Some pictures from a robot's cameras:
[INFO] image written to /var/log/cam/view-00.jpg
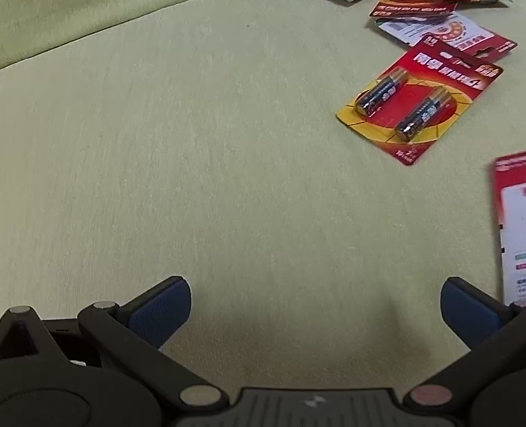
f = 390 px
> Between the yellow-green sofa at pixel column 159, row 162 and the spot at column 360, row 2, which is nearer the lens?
The yellow-green sofa at pixel column 159, row 162
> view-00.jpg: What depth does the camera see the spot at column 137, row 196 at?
23.3 cm
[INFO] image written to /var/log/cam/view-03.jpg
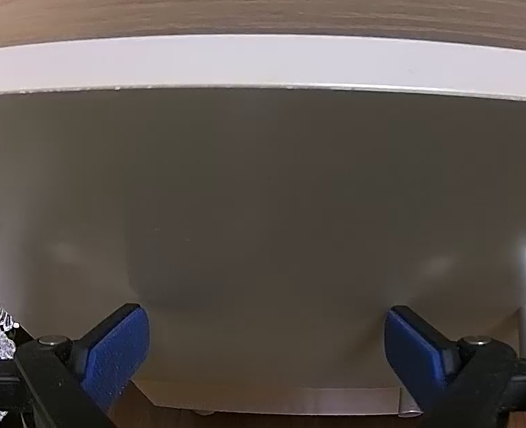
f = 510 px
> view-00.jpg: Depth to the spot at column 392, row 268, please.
18.7 cm
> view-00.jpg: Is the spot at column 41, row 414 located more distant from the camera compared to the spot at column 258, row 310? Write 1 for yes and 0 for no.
0
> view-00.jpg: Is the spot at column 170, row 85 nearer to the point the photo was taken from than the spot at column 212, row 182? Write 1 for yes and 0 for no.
0
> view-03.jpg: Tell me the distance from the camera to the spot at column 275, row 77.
8.6 cm
